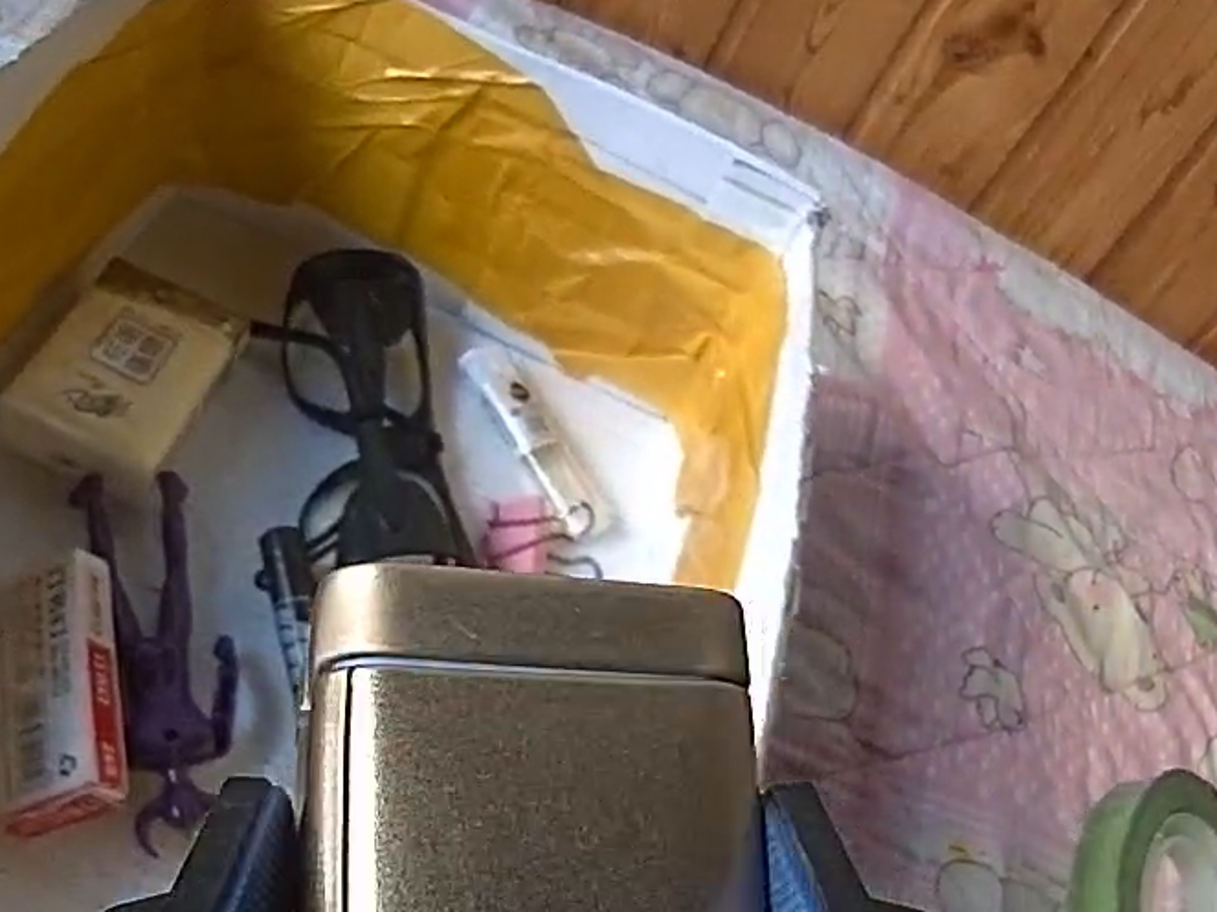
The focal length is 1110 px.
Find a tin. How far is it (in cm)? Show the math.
Position in the image: (531, 832)
Edge pixels: (302, 828), (757, 820)
Span in pixels = √((757 - 302)² + (828 - 820)²) = 455 px
True span ≈ 4.7 cm
Distance = focal length × true span / span in pixels = 1110 × 4.7 / 455 = 11.5 cm
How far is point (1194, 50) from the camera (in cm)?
46.7
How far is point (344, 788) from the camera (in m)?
0.11
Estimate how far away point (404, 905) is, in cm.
10.3
